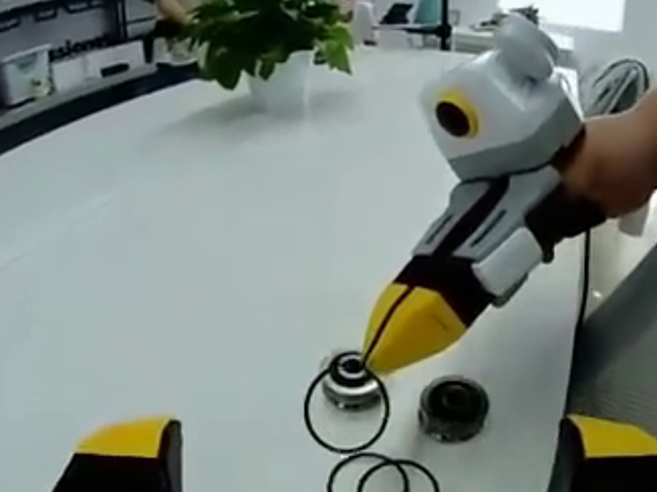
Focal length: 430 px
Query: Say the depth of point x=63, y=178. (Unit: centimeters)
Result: 63.7
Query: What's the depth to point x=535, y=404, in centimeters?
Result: 24.5
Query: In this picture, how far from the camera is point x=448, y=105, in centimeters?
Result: 21.0
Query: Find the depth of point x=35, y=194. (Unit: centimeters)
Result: 59.0
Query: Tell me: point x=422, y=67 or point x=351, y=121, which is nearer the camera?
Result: point x=351, y=121
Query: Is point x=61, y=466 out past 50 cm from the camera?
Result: no
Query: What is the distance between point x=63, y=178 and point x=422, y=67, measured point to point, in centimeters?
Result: 113.7
